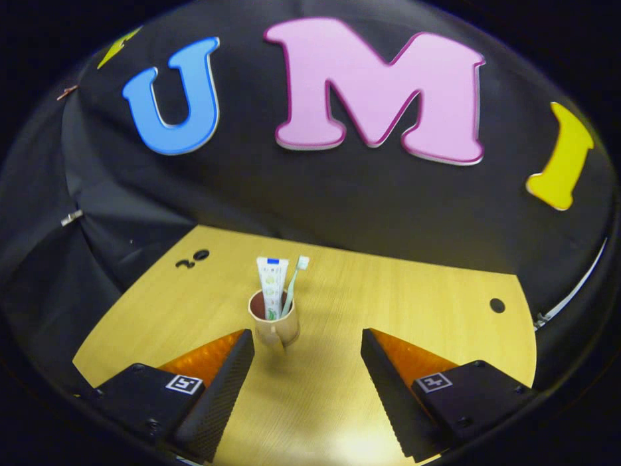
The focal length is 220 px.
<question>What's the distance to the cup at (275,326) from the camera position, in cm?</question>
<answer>30.1 centimetres</answer>
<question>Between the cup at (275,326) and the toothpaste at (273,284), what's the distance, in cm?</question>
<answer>7.7 centimetres</answer>
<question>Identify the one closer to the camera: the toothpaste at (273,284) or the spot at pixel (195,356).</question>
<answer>the spot at pixel (195,356)</answer>
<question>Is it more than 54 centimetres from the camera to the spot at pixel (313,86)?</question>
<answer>no</answer>
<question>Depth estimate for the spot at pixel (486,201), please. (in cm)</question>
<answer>31.7 centimetres</answer>
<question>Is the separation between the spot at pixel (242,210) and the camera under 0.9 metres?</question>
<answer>yes</answer>
